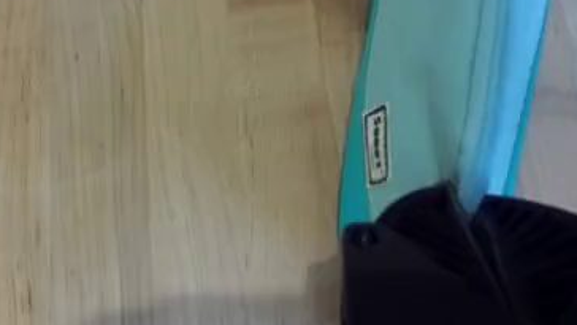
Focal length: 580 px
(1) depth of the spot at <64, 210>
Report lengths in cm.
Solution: roughly 28.3 cm
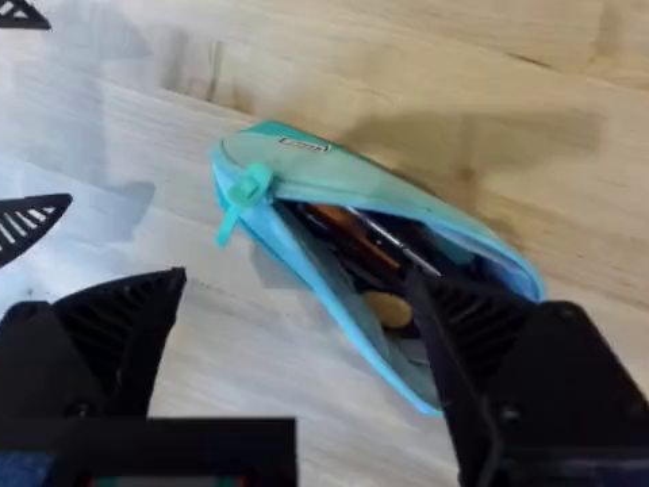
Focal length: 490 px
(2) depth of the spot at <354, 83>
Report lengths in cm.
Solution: roughly 35.6 cm
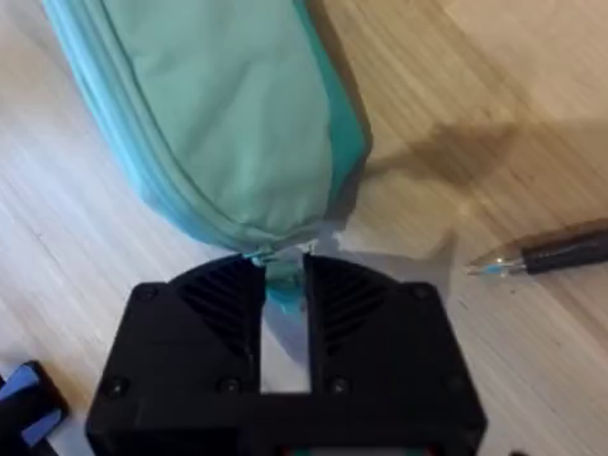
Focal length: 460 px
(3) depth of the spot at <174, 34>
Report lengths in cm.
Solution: roughly 13.9 cm
